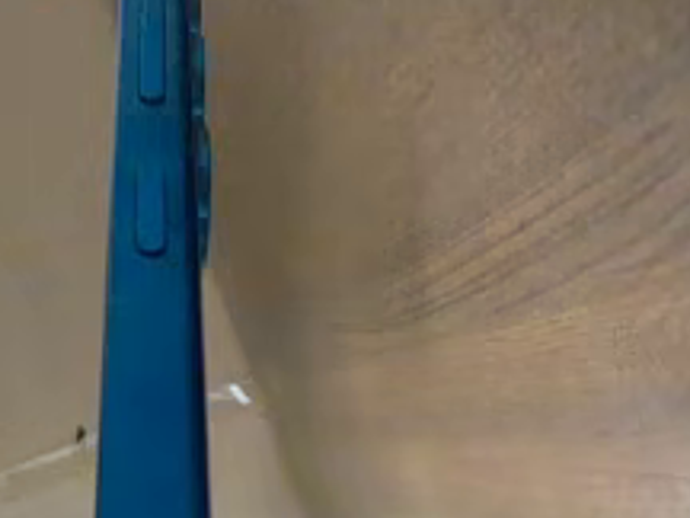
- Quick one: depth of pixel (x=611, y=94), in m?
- I'd say 0.286 m.
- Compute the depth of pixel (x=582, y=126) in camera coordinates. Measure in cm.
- I'd say 30.2 cm.
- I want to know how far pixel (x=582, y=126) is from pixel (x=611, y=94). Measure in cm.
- That's roughly 1.8 cm.
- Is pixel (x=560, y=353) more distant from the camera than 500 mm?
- No
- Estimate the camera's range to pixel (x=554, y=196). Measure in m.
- 0.330 m, roughly.
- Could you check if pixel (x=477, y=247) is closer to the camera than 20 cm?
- No
